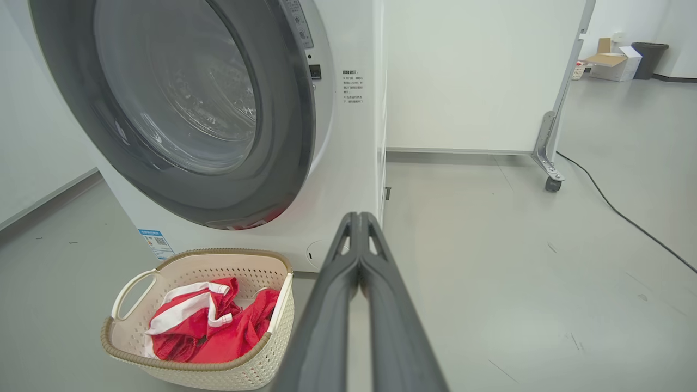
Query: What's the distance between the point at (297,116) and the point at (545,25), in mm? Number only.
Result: 911
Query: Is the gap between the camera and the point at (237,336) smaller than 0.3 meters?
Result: no
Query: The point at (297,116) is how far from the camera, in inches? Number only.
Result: 12.8
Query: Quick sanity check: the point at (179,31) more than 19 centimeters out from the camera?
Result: yes
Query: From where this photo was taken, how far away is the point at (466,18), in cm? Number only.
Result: 78.6
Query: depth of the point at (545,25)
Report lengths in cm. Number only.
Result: 76.4
